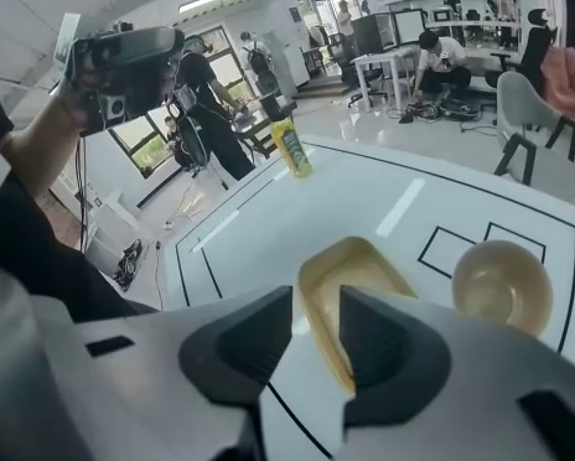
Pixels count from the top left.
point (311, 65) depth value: 3.92 m.
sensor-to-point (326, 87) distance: 3.32 m.
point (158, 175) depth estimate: 3.88 m.
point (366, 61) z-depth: 1.51 m.
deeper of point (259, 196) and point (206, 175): Point (206, 175).
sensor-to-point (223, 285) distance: 0.36 m.
